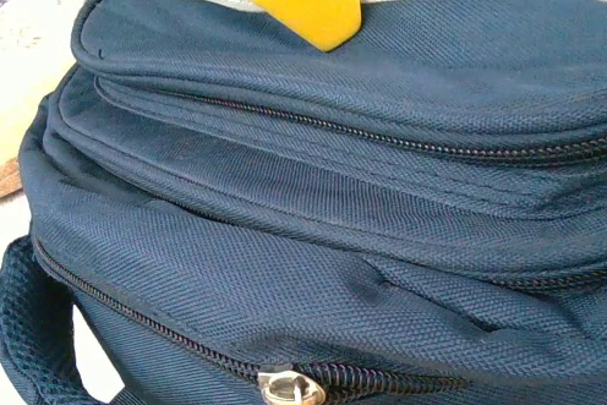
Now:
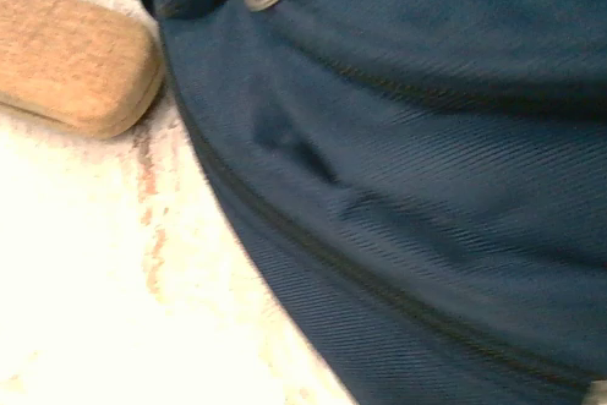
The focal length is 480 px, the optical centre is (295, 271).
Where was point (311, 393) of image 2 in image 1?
hidden
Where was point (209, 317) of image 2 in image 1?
hidden
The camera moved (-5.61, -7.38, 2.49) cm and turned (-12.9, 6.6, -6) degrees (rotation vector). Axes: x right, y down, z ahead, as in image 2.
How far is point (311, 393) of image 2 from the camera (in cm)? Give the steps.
Match in image 1: hidden, so can't triangulate
Depth by eye ≈ 19.1 cm
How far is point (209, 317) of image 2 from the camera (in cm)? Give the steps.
Match in image 1: hidden, so can't triangulate
Depth by eye ≈ 20.7 cm
